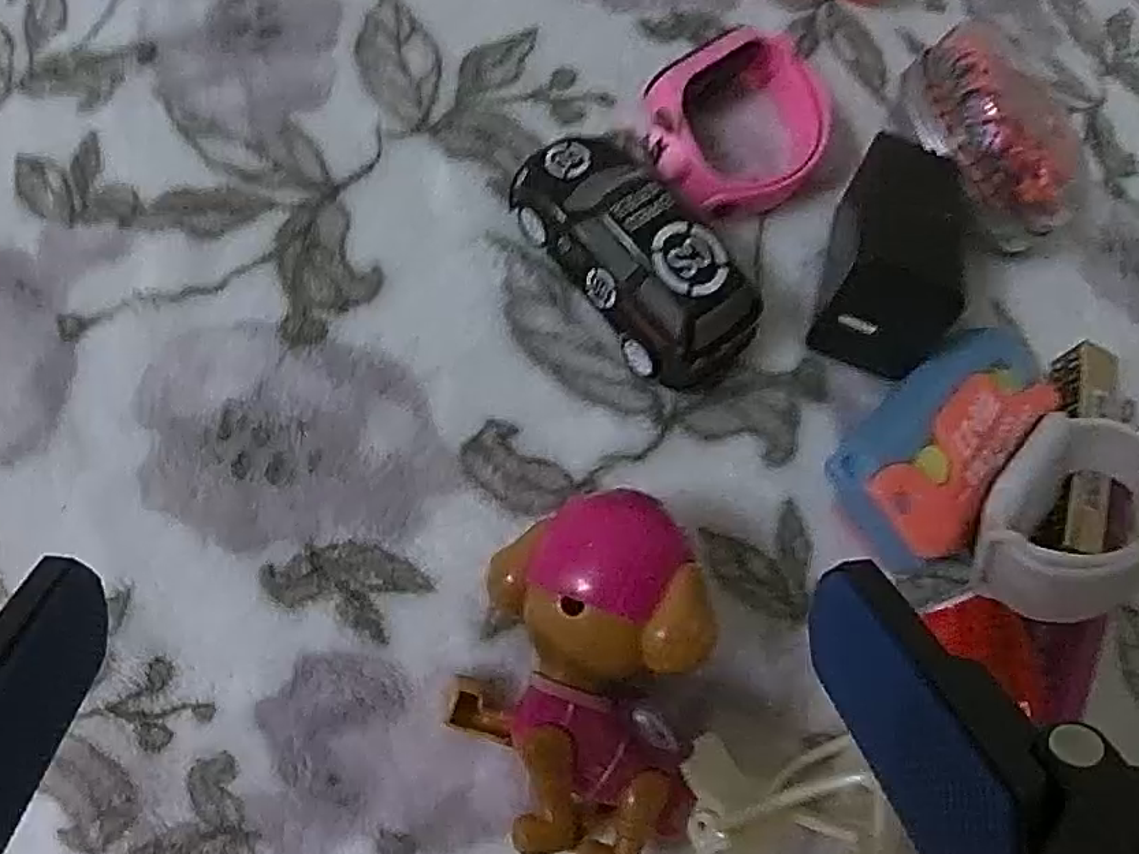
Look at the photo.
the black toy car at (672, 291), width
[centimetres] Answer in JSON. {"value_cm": 3.4}
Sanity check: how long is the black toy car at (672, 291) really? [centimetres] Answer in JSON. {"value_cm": 7.3}
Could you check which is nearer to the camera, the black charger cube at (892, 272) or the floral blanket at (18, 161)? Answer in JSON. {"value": "black charger cube"}
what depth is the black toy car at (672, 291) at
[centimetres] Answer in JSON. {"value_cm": 18.7}
